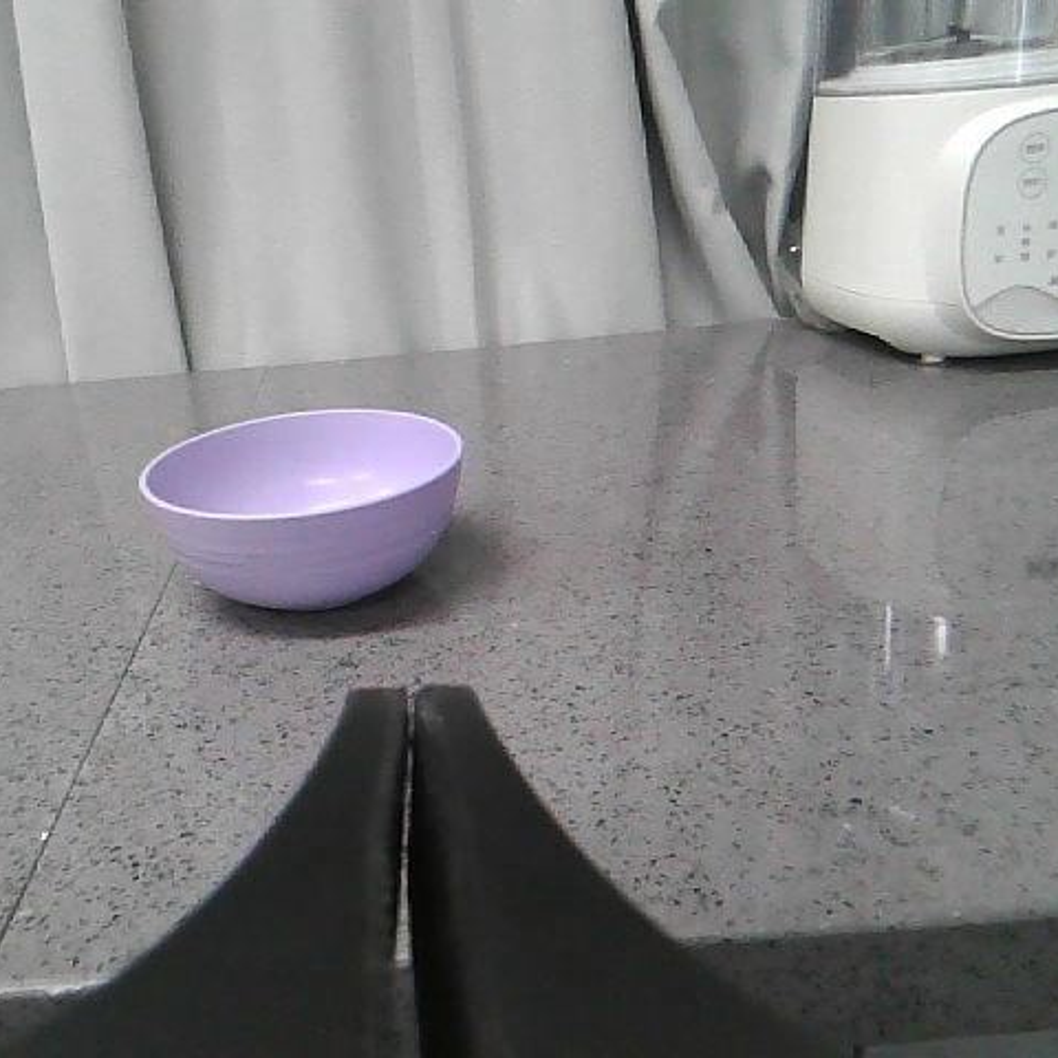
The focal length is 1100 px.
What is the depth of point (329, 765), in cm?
9.8
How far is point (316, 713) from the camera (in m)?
0.376
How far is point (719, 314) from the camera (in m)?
0.871
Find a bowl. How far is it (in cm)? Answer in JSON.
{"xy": [265, 479], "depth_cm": 50.8}
